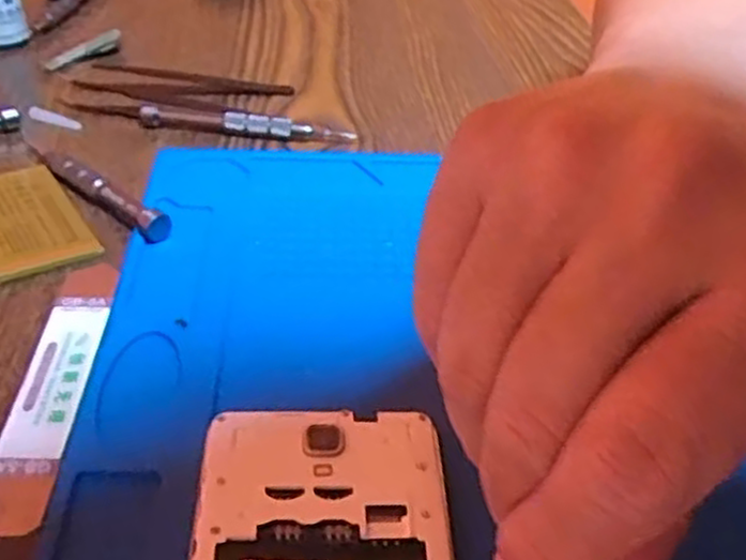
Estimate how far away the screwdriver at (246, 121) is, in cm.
41.1
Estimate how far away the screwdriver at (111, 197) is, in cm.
35.5
